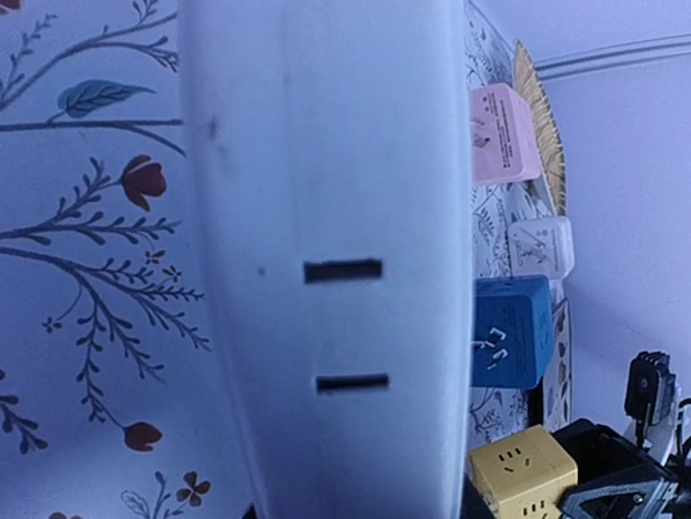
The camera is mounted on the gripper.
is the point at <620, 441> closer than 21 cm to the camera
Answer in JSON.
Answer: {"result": false}
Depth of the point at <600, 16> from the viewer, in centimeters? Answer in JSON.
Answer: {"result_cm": 48.5}
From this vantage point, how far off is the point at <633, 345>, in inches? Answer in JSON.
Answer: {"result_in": 24.5}
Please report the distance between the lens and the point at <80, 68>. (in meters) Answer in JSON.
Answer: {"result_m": 0.102}
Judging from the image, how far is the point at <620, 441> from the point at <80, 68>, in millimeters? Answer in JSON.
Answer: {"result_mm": 396}
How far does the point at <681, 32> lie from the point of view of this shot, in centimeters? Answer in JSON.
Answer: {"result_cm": 49.7}
